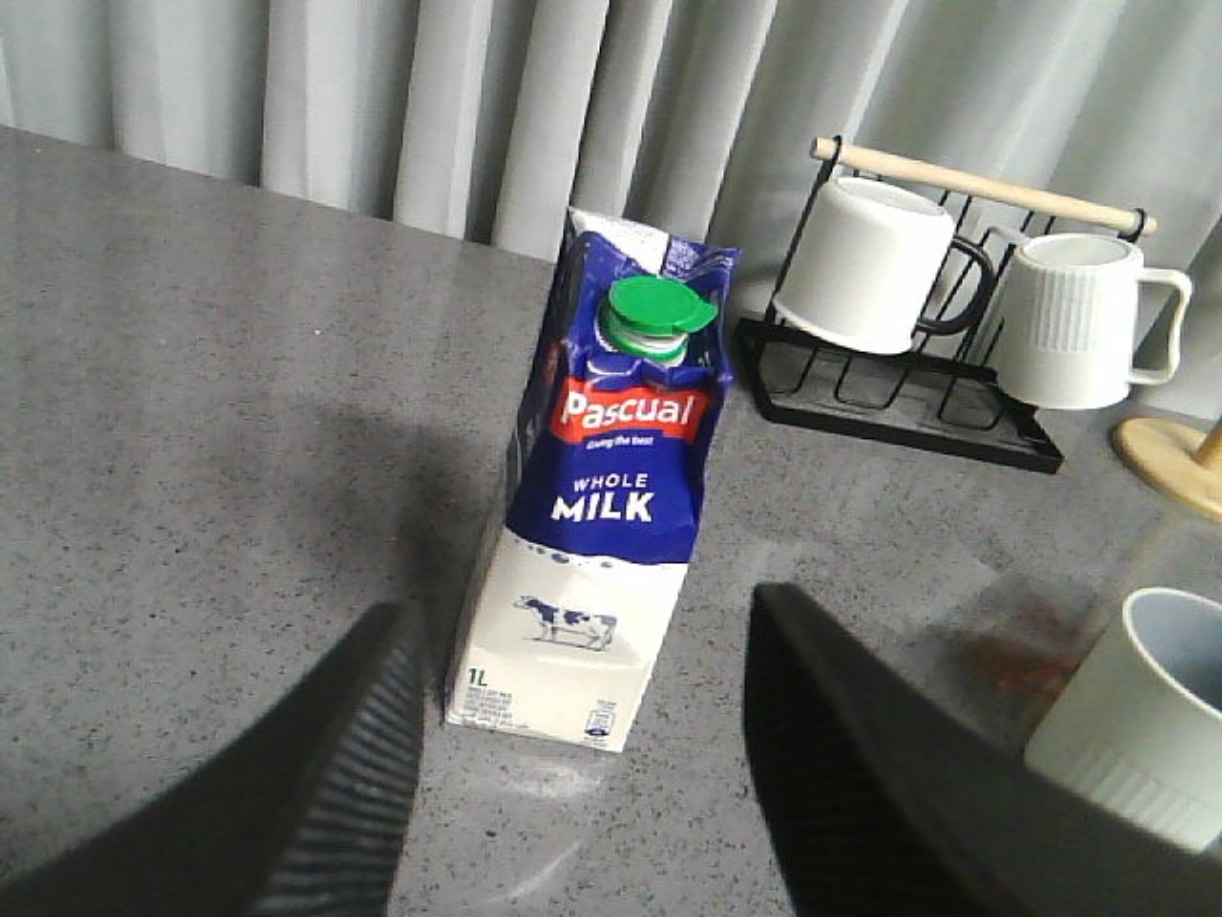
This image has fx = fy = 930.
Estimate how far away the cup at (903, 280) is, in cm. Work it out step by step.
Physical size ≈ 13.0 cm
Endpoints: (800, 238), (982, 313)
Size in pixels = √((982 - 800)² + (313 - 238)²) = 197 px
Distance from the camera = focal length × physical size / size in pixels = 930 × 13.0 / 197 = 61.4 cm
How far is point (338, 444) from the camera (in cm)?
50.9
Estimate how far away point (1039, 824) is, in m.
0.069
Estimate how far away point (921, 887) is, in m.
0.069
